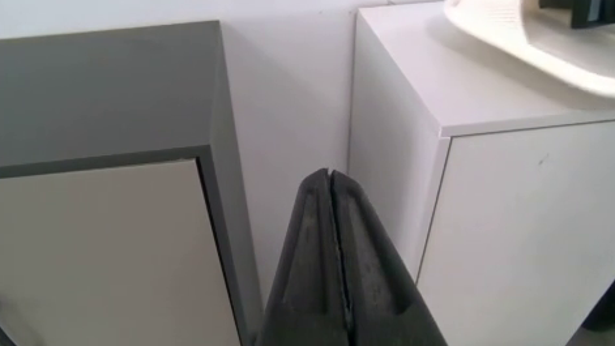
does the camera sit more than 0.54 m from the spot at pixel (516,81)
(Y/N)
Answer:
N
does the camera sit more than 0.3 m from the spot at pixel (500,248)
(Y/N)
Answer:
Y
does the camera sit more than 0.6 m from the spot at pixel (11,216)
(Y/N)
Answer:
N
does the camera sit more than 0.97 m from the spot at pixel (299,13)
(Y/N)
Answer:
N
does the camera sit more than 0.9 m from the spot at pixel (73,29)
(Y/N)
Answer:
N
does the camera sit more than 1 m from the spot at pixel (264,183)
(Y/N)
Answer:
N
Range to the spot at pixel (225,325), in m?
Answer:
0.486
